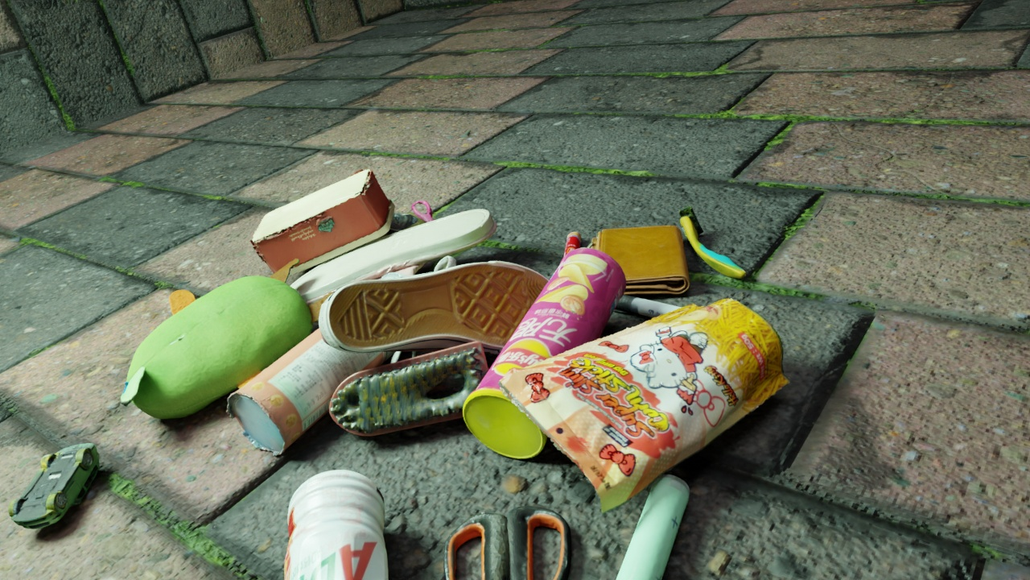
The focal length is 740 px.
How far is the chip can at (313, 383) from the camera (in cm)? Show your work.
Opposite edges: (270, 452), (381, 352)
True size across the line of sight ≈ 14.5 cm
Apparent size = √((381 - 270)² + (452 - 352)²) = 149 px
Depth = focal length · true size / apparent size = 740 · 14.5 / 149 = 72.0 cm
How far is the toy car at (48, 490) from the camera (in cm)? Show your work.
Opposite edges: (87, 442), (29, 528)
True size across the line of sight ≈ 9.2 cm
Apparent size = √((87 - 29)² + (528 - 442)²) = 104 px
Depth = focal length · true size / apparent size = 740 · 9.2 / 104 = 65.5 cm
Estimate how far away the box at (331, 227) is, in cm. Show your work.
Opposite edges: (257, 254), (386, 196)
True size across the line of sight ≈ 18.0 cm
Apparent size = √((386 - 257)² + (254 - 196)²) = 141 px
Depth = focal length · true size / apparent size = 740 · 18.0 / 141 = 94.5 cm
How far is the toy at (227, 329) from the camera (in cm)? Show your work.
Opposite edges: (128, 368), (312, 318)
True size across the line of sight ≈ 20.0 cm
Apparent size = √((312 - 128)² + (368 - 318)²) = 191 px
Depth = focal length · true size / apparent size = 740 · 20.0 / 191 = 77.5 cm
